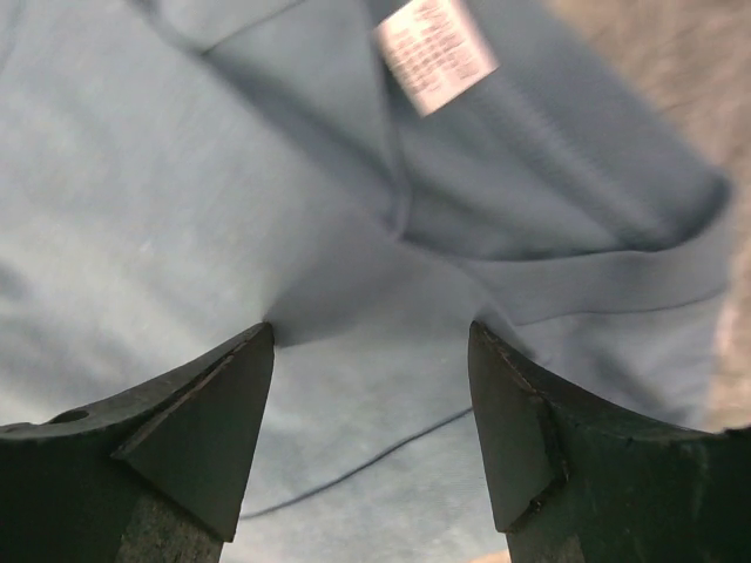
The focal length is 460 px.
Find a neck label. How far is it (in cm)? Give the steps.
Location: (437, 53)
Edges: (393, 75), (473, 22)
Apparent span = √((473 − 393)² + (75 − 22)²) = 96 px
Actual span ≈ 2.4 cm
Depth = focal length × actual span ÷ apparent span = 460 × 2.4 ÷ 96 = 11.5 cm
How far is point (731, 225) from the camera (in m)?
0.13
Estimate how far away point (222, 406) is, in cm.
10.5
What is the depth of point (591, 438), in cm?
6.2
